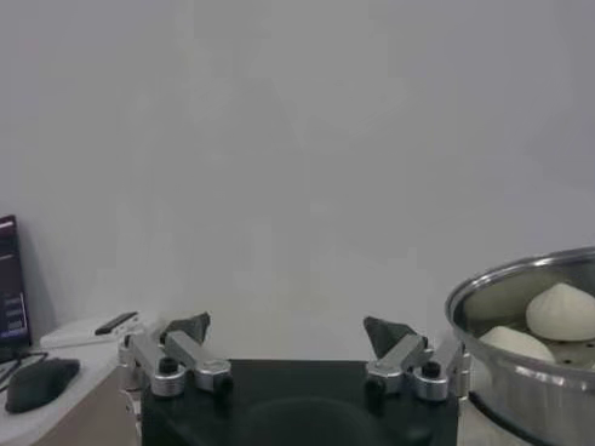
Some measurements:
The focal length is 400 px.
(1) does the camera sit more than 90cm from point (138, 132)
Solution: No
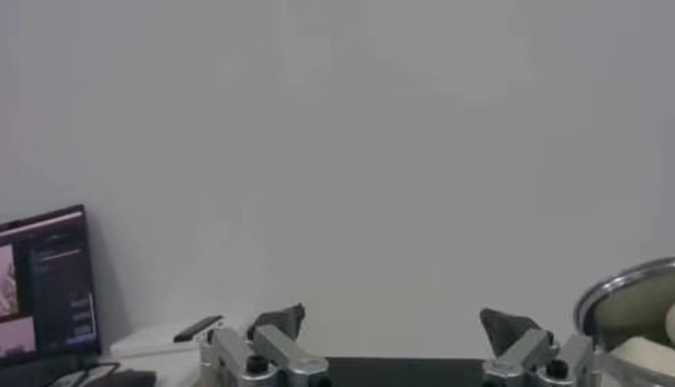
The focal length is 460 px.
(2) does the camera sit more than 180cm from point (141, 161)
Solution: No
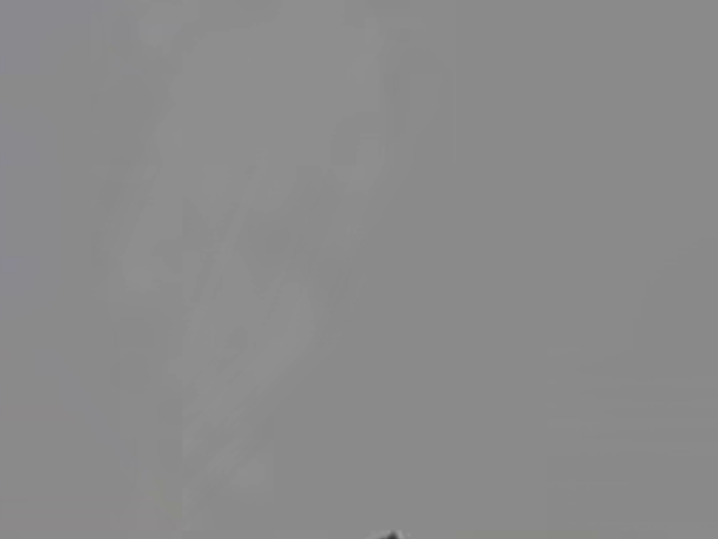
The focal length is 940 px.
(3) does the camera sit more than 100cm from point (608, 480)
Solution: No
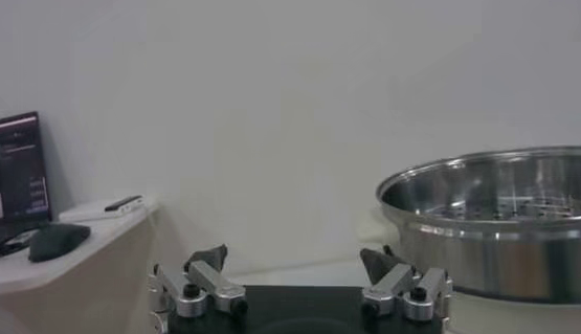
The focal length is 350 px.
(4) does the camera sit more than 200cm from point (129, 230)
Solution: No
